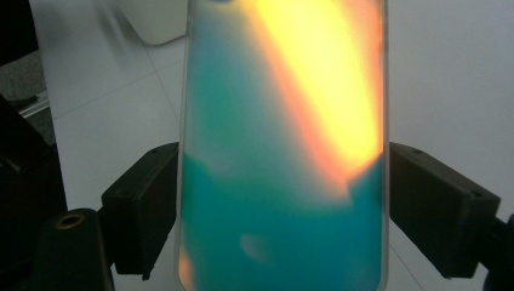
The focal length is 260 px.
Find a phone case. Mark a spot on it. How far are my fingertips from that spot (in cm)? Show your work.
Where the fingertips would meet: pixel (277, 165), depth ≈ 11.2 cm
Phone case: pixel (283, 203), depth ≈ 7.8 cm
Ahead = object depth − fingertip depth = 7.8 − 11.2 = -3.4 cm
Right of the fingertips ≈ -0.1 cm
Down from the fingertips ≈ 0.9 cm
Straight-line distance = √(ahead² + right² + down²) = √((-3.4)² + (-0.1)² + 0.9²) = 3.5 cm
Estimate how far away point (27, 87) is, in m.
1.218
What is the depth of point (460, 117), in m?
0.208
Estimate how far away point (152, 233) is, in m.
0.068
